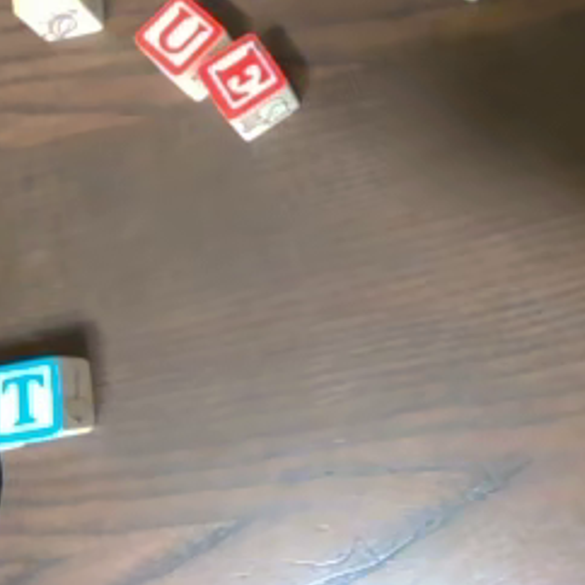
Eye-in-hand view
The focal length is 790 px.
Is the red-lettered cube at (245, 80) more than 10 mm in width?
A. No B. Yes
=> B. Yes
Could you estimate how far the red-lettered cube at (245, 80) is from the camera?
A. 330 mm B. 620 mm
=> A. 330 mm
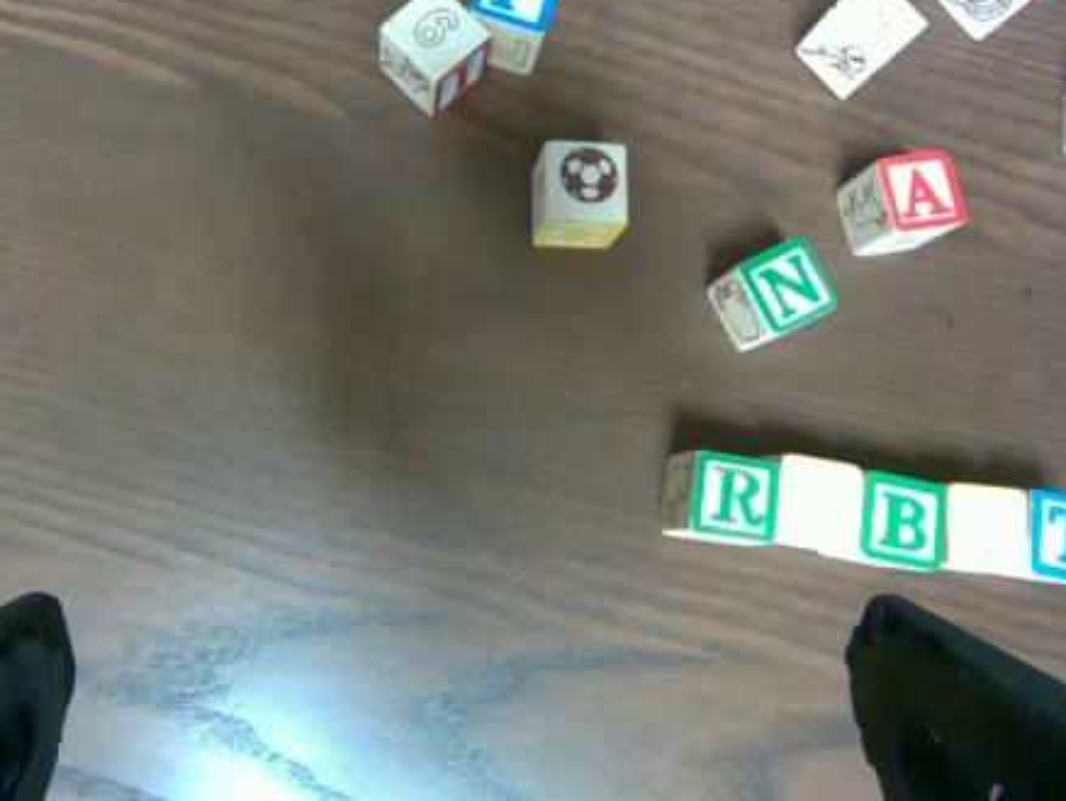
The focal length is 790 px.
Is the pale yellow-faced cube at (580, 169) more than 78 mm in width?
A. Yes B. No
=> B. No
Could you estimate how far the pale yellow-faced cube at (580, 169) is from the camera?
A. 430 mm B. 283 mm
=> B. 283 mm
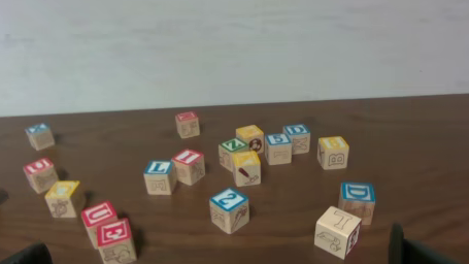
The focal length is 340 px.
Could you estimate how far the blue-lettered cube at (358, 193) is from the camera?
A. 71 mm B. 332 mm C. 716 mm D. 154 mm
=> B. 332 mm
